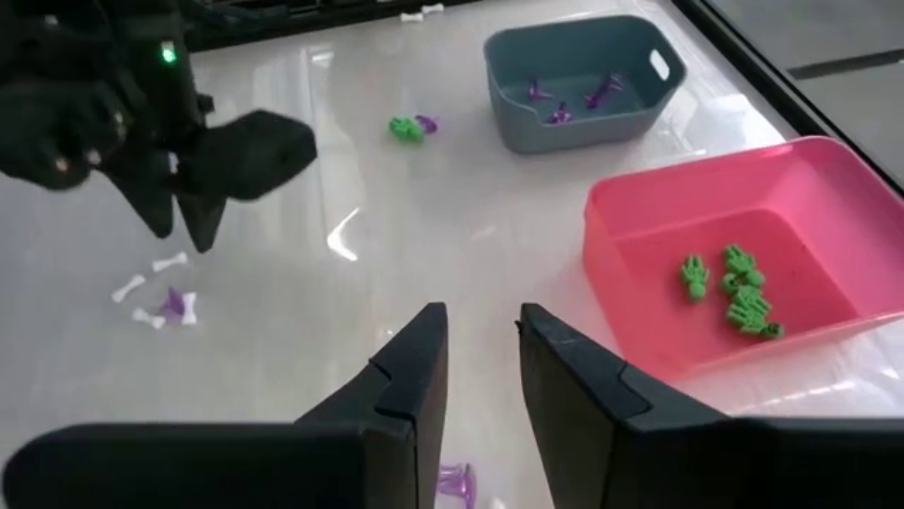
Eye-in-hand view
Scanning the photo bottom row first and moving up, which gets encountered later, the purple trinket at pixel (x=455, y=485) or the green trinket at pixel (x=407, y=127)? the green trinket
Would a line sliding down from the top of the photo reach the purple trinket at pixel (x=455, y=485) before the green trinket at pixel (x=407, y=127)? no
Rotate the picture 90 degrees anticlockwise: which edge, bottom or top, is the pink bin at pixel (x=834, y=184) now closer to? top
